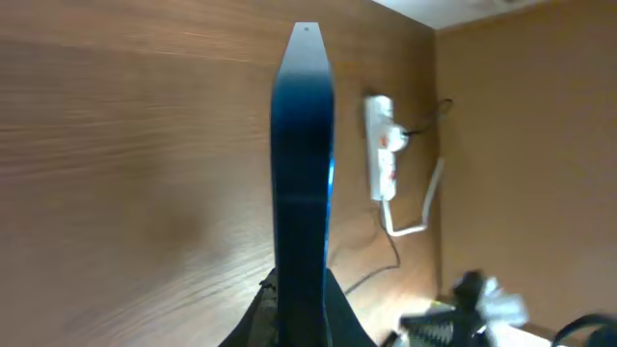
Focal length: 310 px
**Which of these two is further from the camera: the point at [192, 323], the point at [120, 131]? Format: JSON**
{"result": "point at [192, 323]"}

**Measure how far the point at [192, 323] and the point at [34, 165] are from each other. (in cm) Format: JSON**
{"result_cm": 22.0}

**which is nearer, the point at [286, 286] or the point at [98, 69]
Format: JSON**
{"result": "point at [286, 286]"}

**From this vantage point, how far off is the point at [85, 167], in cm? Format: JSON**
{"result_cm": 26.9}

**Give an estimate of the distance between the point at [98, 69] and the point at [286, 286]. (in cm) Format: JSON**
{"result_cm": 30.4}

